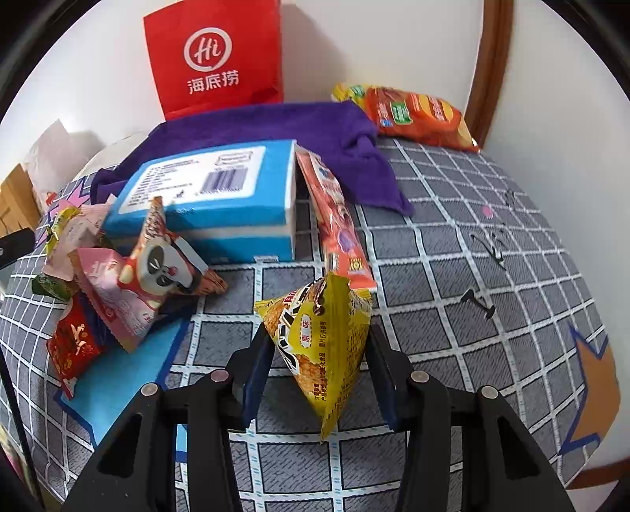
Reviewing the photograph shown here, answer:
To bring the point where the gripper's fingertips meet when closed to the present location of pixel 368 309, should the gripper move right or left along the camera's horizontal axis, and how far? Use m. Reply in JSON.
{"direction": "right", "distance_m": 0.022}

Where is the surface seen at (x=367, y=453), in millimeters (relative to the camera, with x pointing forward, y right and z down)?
(100, 26, 99)

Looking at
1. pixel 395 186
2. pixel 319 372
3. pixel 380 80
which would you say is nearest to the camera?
pixel 319 372

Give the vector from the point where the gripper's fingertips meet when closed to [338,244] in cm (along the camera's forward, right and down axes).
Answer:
(3.2, 1.1, -5.2)

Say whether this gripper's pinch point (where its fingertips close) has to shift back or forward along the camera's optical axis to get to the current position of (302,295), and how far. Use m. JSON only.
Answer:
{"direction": "back", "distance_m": 0.035}

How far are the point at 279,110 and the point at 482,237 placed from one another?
335mm

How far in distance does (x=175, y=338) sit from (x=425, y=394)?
0.492 feet

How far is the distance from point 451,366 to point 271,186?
15.9cm

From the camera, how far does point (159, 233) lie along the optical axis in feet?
0.37

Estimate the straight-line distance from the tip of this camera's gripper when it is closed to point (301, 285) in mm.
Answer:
45

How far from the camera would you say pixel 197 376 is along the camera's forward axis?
121 mm

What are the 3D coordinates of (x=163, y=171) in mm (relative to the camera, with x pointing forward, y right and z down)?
(157, -127, -79)

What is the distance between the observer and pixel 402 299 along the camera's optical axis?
0.16 meters

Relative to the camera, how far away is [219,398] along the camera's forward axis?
66mm

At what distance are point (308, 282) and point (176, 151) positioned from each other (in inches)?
12.00

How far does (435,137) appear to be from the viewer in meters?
0.30

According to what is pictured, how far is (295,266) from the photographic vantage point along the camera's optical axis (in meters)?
0.17

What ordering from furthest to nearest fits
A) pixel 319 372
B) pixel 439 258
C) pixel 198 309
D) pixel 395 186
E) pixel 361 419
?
pixel 395 186 > pixel 439 258 > pixel 198 309 > pixel 361 419 > pixel 319 372

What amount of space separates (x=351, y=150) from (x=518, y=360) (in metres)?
0.27

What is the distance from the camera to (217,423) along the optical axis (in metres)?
0.05

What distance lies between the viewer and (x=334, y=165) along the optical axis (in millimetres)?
202

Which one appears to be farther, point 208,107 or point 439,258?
point 208,107

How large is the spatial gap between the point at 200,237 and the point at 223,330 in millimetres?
64

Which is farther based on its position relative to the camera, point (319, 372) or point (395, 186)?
point (395, 186)

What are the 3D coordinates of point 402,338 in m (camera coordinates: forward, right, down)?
(0.141, 0.052, 0.044)

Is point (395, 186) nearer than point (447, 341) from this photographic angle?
No

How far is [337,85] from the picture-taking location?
0.37 meters
